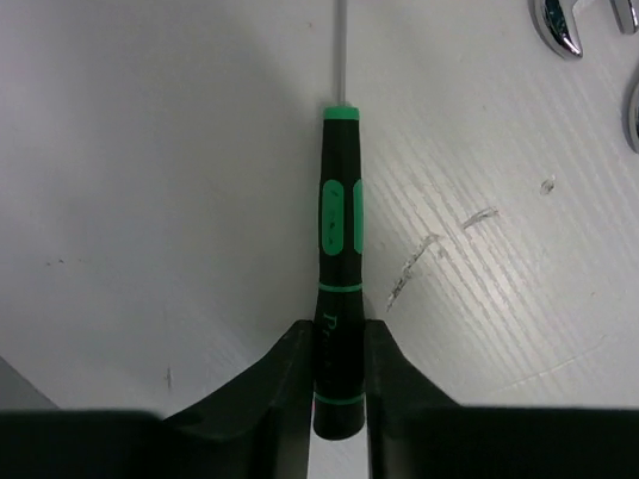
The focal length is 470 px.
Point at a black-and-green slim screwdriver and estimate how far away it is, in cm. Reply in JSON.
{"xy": [340, 255], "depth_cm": 13.3}
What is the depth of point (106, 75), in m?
0.122
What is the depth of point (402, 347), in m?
0.151
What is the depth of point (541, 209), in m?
0.141
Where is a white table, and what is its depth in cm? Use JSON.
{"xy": [153, 166], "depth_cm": 12.9}
